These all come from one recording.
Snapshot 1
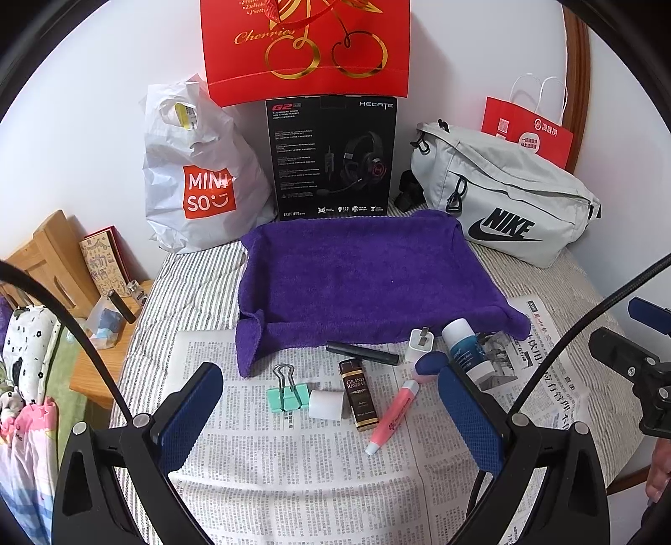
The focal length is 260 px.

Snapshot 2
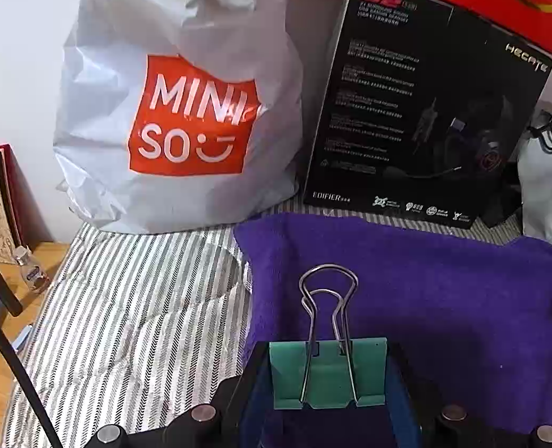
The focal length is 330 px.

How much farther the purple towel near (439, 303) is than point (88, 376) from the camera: 6cm.
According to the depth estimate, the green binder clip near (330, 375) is 10cm from the camera.
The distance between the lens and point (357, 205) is 34cm.
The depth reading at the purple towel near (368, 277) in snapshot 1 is 36cm.
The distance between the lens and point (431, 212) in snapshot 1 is 42cm.
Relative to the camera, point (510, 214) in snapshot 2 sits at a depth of 37cm.
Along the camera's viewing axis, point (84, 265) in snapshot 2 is 26cm out.
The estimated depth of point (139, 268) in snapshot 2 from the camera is 26cm.
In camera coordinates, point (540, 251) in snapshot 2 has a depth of 27cm.
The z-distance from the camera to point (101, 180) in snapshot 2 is 24cm.
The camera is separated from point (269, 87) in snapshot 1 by 29cm.
